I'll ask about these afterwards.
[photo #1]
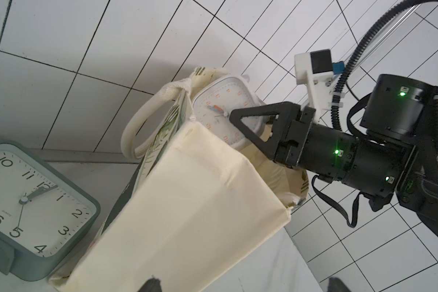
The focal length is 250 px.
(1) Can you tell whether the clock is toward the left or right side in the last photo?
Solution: left
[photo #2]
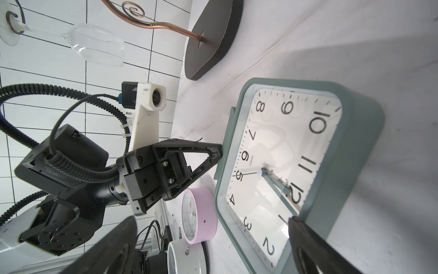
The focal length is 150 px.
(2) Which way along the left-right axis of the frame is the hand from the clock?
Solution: left
